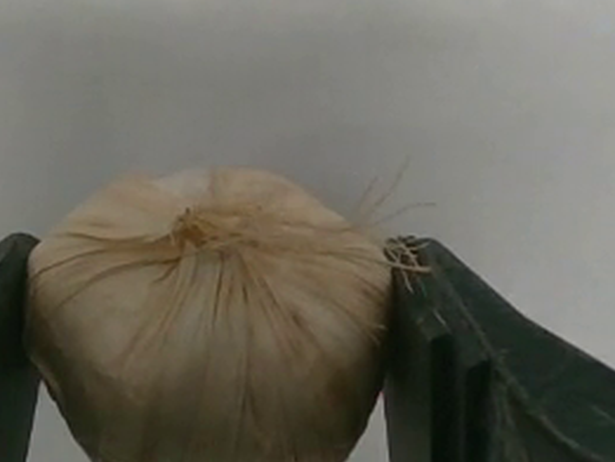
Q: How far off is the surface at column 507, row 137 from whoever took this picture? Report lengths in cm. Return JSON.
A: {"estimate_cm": 17.6}
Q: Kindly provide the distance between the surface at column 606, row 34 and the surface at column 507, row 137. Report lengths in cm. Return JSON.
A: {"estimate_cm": 2.4}
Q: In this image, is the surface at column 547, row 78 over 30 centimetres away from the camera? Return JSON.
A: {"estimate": false}
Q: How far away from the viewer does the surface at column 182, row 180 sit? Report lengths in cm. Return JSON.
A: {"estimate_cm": 13.0}
